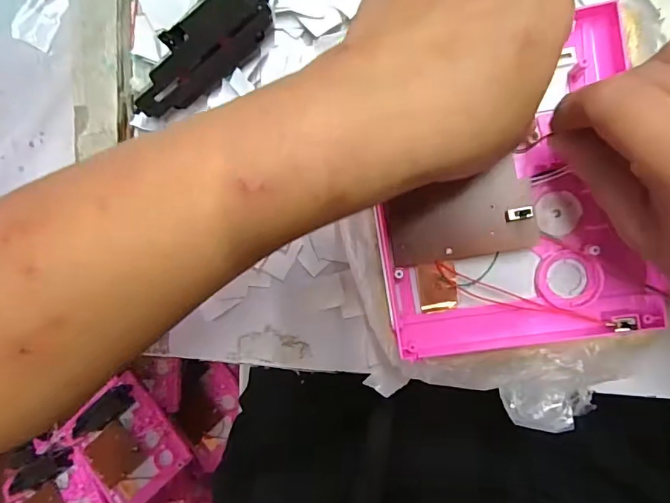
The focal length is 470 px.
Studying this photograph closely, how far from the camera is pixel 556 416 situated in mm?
247

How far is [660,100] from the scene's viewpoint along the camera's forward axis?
0.15m

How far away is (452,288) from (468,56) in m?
0.14

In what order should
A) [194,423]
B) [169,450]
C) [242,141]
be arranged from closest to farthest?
[242,141]
[169,450]
[194,423]

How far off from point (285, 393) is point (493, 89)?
13.24 inches

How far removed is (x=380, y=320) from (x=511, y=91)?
14.7cm

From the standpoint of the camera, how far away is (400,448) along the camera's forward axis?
12.43 inches

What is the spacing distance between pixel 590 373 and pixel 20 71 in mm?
387

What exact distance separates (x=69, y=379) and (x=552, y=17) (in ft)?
0.65

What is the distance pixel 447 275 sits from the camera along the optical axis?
0.25 metres

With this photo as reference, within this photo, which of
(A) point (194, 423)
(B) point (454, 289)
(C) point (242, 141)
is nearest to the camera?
(C) point (242, 141)

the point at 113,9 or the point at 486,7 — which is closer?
the point at 486,7

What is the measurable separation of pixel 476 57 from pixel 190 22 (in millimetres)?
189

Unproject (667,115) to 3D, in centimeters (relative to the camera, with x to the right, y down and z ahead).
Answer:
(10.8, -4.4, 14.8)

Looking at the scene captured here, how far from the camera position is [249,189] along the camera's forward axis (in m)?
0.13

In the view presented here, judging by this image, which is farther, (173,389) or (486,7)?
(173,389)

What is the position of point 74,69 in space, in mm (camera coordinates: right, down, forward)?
(-166, -116, 300)

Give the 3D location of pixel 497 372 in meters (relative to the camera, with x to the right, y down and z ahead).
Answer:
(0.088, 0.065, 0.250)

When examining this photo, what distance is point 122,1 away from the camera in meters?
0.29

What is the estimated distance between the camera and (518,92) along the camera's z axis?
14.9 centimetres

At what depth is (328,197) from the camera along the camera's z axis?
13.6cm

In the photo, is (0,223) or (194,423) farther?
(194,423)

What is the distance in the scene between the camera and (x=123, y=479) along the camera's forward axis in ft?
2.25
